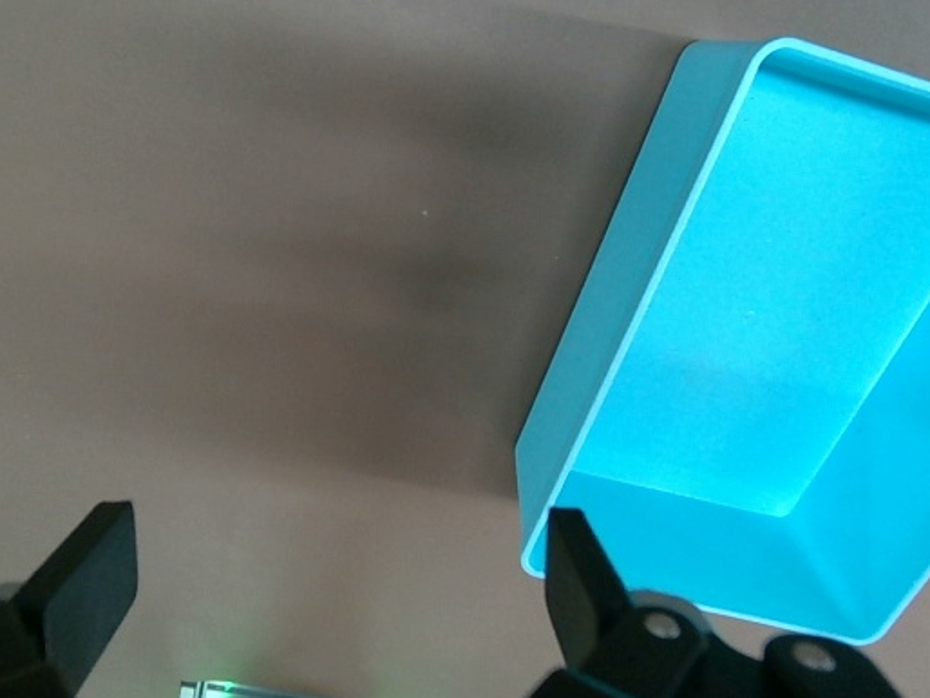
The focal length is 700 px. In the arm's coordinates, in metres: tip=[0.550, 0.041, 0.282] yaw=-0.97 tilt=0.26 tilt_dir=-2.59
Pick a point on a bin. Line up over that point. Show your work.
Bin: pixel (679, 196)
Where the gripper would land: (375, 194)
Offset right in the picture ≈ 0.149 m
Offset up in the picture ≈ 0.024 m
Picture right, in the arm's axes = (cos(yaw), sin(yaw)) = (cos(-0.97), sin(-0.97)) = (0.565, -0.825)
Picture up, in the arm's axes = (-sin(yaw), cos(yaw)) = (0.825, 0.565)
Move = offset right × picture right + offset up × picture up = 0.149 × (0.565, -0.825) + 0.024 × (0.825, 0.565) = (0.104, -0.109) m
Target = tip + move = (0.550, 0.041) + (0.104, -0.109) = (0.654, -0.068) m
Distance to move = √(0.104² + (-0.109)²) = 0.151 m
Lined up before the move (within 0.02 m)? 0.151 ≥ 0.02, so no
